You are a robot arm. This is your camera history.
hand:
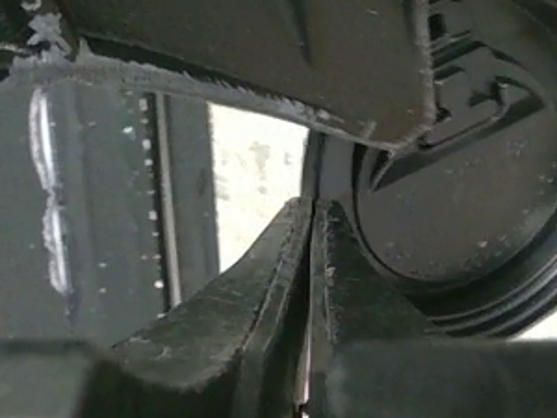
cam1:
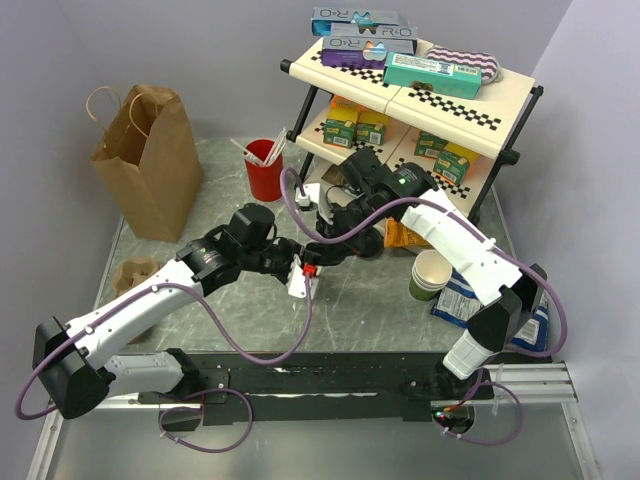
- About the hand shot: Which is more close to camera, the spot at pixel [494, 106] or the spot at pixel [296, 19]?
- the spot at pixel [296, 19]
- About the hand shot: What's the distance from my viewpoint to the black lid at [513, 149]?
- 16.3 cm
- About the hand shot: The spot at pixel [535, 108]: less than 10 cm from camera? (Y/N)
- N
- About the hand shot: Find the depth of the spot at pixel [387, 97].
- 12.7 cm
